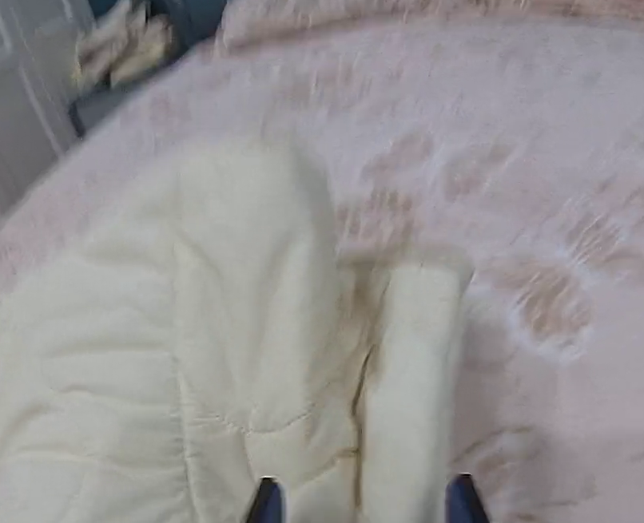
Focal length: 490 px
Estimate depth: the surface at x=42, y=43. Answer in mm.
around 1510 mm
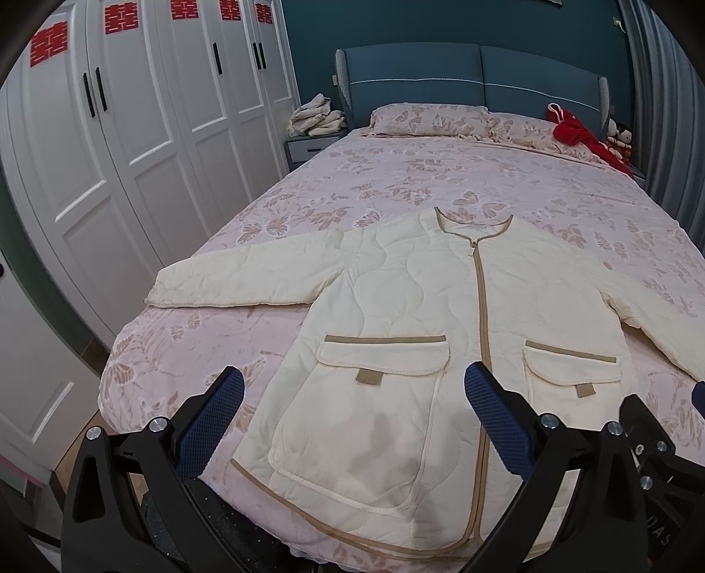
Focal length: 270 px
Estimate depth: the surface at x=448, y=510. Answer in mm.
around 174 mm
